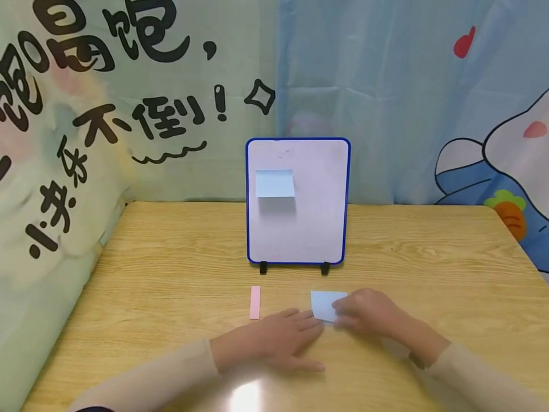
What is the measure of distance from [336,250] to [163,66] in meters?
0.52

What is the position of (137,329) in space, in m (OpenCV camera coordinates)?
(-0.270, 0.268, 0.565)

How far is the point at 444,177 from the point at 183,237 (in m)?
0.69

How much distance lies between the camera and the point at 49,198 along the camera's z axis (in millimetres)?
477

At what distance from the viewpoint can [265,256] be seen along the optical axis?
64.3 cm

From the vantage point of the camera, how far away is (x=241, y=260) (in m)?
0.68

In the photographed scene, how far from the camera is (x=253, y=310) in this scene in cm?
59.4

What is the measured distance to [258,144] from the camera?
23.41 inches

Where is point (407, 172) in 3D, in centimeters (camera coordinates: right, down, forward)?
(32.8, -9.3, 73.0)

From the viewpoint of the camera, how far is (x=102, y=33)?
494mm

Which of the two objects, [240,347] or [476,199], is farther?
[476,199]

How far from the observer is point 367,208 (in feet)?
2.65

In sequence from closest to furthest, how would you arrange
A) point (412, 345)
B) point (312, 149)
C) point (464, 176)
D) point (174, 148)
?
point (412, 345) → point (312, 149) → point (174, 148) → point (464, 176)

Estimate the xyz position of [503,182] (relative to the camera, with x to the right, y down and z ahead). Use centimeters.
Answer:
(57.7, -6.5, 75.0)

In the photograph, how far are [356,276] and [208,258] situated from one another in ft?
1.12

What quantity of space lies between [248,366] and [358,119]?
21.55 inches

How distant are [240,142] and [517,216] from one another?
0.73m

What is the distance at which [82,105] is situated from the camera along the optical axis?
1.837 feet

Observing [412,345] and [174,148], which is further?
[174,148]

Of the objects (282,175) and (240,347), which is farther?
(282,175)

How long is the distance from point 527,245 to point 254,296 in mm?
677

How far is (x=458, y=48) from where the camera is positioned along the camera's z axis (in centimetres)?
49.1

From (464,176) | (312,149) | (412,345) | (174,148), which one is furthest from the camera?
(464,176)
